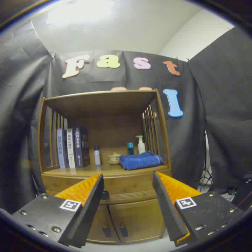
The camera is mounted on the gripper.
[request] Identify whichever of the point at (55,60) and the wooden cabinet located at (106,105) lies farther from the camera. Tell me briefly.
[reply] The farther one is the point at (55,60).
[request] If you measured straight from the pump bottle located at (140,144) to the countertop located at (84,171) with a ruler, what would you get? Tell me briefly.
[reply] It's about 393 millimeters.
[request] Give me the difference in range between the pump bottle located at (140,144) and the countertop located at (84,171), the first being farther. Tell me briefly.
[reply] It's 247 millimeters deeper.
[request] Depth estimate for the small white bottle located at (97,155), please. Tell me briefly.
[reply] Maybe 650 millimeters.
[request] If I'm looking through this camera, how far away is the small bowl located at (114,158)? Tell me briefly.
[reply] It's about 645 millimeters away.
[request] What's the range from the camera to the folded blue towel located at (140,160)? Tell me briefly.
[reply] It's 467 millimeters away.
